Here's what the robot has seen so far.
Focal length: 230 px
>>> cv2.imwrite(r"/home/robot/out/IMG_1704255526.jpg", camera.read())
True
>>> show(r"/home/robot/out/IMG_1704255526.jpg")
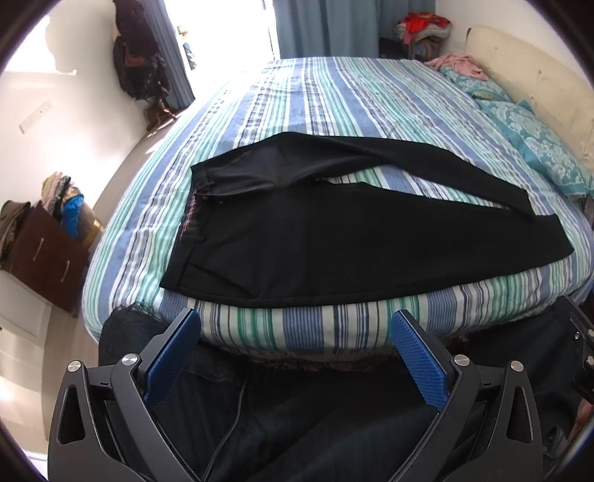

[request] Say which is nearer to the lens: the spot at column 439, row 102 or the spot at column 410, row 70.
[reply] spot at column 439, row 102
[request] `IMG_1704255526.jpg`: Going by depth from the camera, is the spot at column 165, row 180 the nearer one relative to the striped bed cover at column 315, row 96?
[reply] Yes
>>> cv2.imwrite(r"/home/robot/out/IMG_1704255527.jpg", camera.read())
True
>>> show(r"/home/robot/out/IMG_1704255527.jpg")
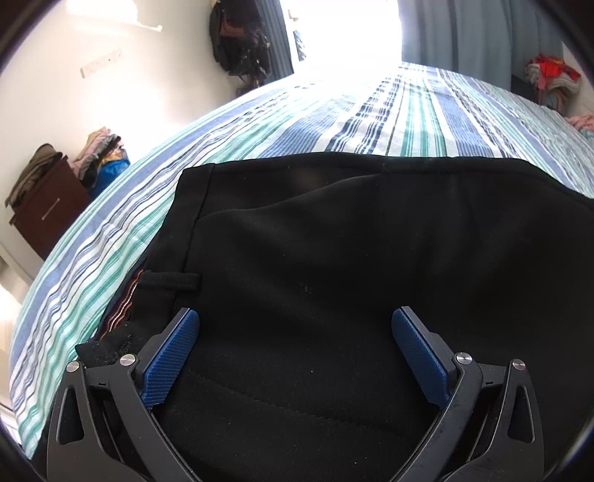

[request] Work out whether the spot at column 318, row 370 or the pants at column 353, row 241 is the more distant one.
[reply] pants at column 353, row 241
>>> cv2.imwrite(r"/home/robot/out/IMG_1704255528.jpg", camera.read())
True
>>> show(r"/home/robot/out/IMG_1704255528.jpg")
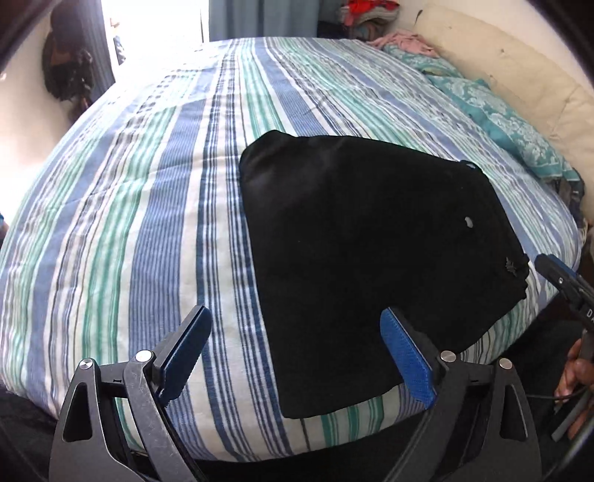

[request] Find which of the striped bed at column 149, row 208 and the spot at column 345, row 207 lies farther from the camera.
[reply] striped bed at column 149, row 208
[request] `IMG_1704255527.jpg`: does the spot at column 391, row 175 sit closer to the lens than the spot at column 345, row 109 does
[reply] Yes
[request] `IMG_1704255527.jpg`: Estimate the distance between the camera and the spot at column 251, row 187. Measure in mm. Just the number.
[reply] 152
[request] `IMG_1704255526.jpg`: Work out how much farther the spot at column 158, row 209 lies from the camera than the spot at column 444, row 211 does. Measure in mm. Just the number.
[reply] 101
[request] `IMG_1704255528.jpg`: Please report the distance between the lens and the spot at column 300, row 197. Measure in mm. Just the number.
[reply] 188
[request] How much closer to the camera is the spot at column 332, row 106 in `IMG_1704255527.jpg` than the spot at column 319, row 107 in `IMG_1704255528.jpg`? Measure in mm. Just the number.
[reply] 108
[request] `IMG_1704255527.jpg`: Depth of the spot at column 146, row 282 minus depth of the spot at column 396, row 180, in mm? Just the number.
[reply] -25
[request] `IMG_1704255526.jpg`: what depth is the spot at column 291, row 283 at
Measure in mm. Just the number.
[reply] 313
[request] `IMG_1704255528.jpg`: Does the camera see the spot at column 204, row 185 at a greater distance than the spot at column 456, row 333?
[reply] Yes
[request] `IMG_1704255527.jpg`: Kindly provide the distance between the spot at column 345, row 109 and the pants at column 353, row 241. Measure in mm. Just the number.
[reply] 250
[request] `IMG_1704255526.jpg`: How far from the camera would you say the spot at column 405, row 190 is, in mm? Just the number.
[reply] 416
